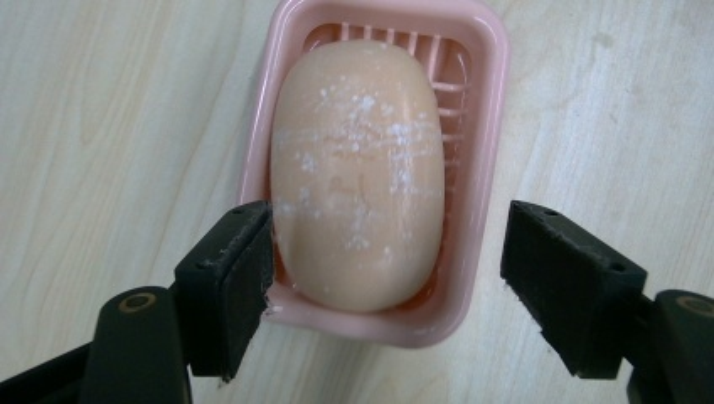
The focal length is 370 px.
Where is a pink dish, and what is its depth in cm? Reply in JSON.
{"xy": [450, 32], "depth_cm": 13.2}
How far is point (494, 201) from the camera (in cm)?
15.3
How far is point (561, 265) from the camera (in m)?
0.077
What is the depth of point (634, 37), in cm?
15.1
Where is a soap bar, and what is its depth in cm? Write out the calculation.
Location: (356, 140)
Endpoints: (357, 41), (357, 310)
Span in the image = 310 - 41 = 269 px
True span ≈ 8.9 cm
Depth = focal length × true span / span in the image = 370 × 8.9 / 269 = 12.2 cm
